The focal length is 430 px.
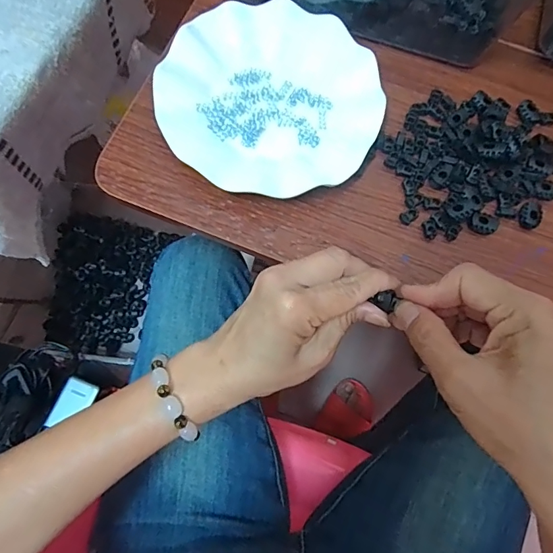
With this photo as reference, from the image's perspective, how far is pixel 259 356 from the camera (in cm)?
25.9

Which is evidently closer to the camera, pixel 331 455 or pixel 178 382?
pixel 178 382

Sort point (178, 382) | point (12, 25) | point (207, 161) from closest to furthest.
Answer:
point (178, 382) < point (207, 161) < point (12, 25)

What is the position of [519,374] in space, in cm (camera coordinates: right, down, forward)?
(11.7, 4.7, 20.8)

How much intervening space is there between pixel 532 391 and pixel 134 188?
1.004 ft

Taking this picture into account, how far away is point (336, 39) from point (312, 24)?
0.027 metres

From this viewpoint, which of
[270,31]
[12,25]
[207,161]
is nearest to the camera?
[207,161]

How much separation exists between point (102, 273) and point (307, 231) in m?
0.591

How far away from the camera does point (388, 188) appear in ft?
1.169

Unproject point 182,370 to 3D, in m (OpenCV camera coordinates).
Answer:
(-0.061, 0.061, 0.284)

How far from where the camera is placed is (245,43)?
37.4cm

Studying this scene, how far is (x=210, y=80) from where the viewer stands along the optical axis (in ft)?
1.201

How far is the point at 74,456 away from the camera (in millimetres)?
267

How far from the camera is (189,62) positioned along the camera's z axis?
0.363 metres

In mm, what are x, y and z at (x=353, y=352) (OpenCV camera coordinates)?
(150, 147, 843)

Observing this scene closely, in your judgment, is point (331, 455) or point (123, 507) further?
point (331, 455)

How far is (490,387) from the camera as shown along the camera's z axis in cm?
21.2

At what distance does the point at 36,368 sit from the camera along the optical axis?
61.4 cm

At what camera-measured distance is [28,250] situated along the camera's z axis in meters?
0.466

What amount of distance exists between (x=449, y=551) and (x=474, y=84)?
0.424 metres

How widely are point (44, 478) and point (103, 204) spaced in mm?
680

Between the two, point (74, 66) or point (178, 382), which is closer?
point (178, 382)

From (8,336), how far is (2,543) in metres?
0.609
